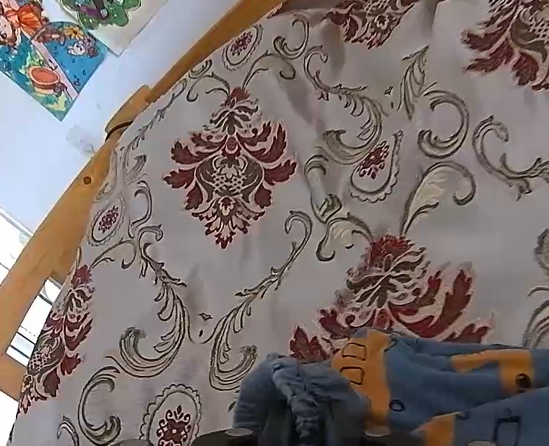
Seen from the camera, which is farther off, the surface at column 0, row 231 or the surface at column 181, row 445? the surface at column 0, row 231
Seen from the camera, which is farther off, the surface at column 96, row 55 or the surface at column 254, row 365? the surface at column 96, row 55
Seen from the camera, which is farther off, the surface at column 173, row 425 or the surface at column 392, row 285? the surface at column 173, row 425
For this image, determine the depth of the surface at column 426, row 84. 39.8 cm
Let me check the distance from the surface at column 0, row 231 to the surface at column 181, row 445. 131.9 cm
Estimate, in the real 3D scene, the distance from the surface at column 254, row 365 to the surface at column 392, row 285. 13.1 cm
